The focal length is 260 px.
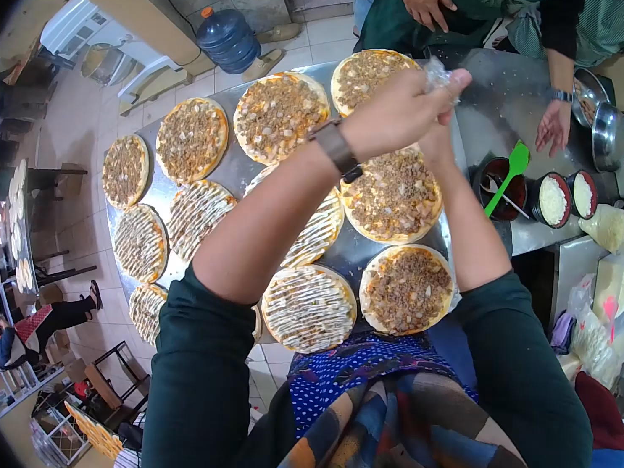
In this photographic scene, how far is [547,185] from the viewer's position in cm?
42.5

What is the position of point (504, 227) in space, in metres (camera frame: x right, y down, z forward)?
(0.453, -0.016, 0.487)

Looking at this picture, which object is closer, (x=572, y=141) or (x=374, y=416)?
(x=374, y=416)

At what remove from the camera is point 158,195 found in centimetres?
56.0

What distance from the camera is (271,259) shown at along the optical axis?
0.218m

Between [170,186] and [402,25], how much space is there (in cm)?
68.7

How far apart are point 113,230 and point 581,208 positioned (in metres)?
1.308

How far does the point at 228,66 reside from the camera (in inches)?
47.17

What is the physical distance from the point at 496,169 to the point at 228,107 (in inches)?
25.24

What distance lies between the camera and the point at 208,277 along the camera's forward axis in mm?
211

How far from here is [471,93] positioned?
1.595ft

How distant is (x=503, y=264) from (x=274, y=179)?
0.304m

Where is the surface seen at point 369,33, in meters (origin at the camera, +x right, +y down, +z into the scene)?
(0.139, -0.553, 0.536)

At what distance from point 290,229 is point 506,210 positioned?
0.531m

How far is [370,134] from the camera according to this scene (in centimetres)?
17.8

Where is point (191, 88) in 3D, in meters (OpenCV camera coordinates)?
(-0.791, -0.905, 1.312)

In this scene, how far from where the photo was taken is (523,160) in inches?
16.14

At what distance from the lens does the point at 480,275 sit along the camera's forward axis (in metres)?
0.284

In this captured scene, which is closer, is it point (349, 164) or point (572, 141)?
point (349, 164)

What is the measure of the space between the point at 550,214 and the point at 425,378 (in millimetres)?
567
